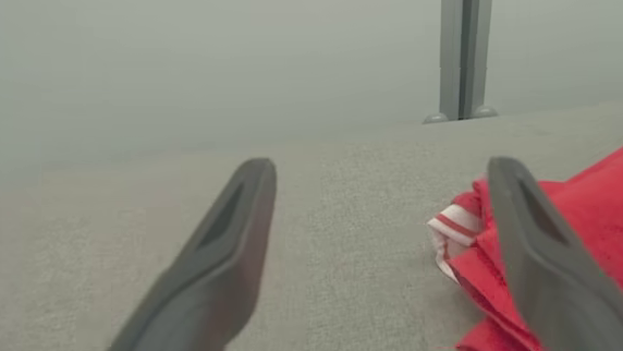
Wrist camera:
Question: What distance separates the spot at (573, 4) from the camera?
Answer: 671 millimeters.

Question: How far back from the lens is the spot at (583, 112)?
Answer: 421 millimeters.

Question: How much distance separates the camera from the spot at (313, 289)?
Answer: 282 millimeters.

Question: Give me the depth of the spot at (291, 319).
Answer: 266 millimeters.

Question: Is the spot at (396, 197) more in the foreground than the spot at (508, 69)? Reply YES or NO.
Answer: YES.

